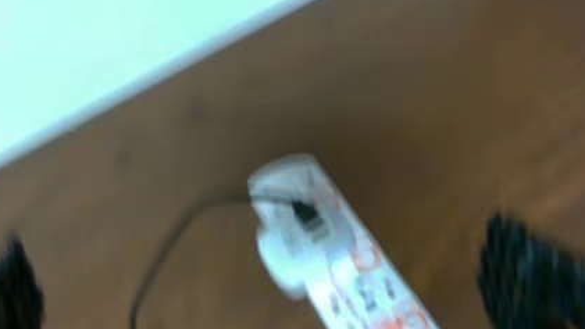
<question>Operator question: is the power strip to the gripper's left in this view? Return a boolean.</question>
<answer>false</answer>
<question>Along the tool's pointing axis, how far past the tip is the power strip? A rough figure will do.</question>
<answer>0.18 m or so.</answer>
